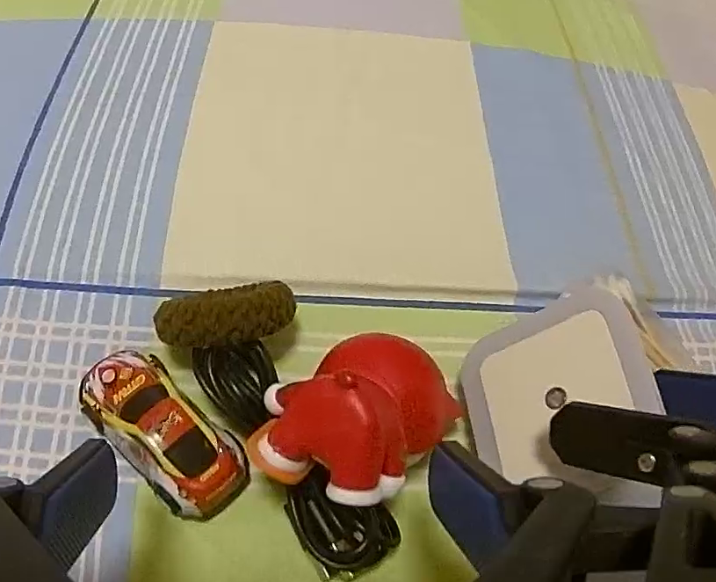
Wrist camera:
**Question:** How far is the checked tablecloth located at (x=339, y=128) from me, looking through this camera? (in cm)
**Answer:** Roughly 30.3 cm from the viewpoint.

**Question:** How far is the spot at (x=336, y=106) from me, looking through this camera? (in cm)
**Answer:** Roughly 31.1 cm from the viewpoint.

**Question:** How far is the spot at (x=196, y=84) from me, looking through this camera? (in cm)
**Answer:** Roughly 30.3 cm from the viewpoint.

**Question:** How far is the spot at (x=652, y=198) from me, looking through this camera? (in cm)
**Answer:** Roughly 32.0 cm from the viewpoint.

